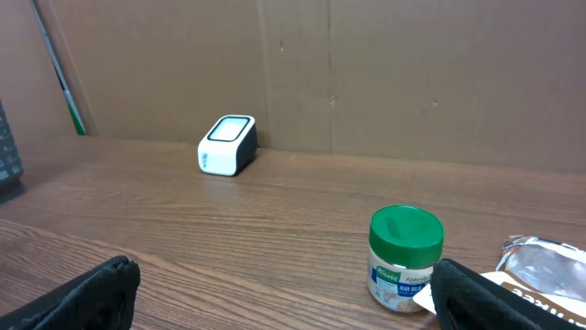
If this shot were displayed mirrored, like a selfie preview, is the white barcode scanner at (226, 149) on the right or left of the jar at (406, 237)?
right
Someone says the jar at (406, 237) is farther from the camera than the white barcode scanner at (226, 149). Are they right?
no
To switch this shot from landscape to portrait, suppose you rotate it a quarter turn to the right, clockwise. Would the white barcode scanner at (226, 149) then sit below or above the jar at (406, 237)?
above
